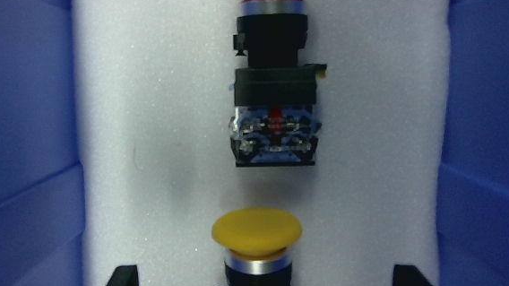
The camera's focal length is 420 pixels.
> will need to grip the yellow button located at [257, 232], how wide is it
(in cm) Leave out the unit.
3.8
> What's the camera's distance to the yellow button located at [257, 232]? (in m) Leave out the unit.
0.173
